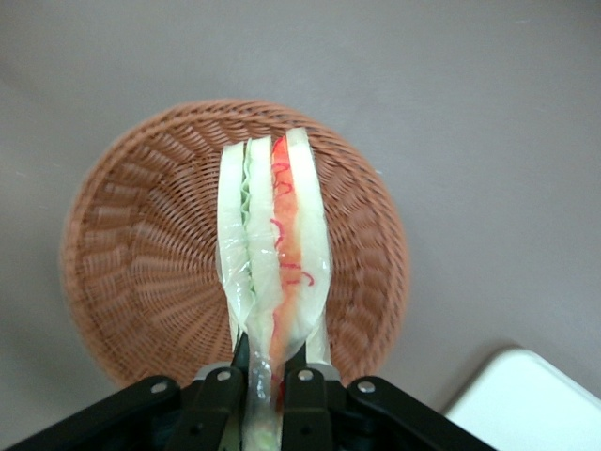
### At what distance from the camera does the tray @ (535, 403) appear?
Somewhere near 37.9 cm.

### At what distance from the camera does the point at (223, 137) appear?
Somewhere near 30.8 cm.

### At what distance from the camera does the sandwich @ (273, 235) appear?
Somewhere near 14.6 cm.

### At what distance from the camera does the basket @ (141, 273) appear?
Somewhere near 34.5 cm.

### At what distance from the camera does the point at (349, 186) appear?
Somewhere near 30.3 cm.

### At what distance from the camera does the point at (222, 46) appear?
Somewhere near 32.9 cm.

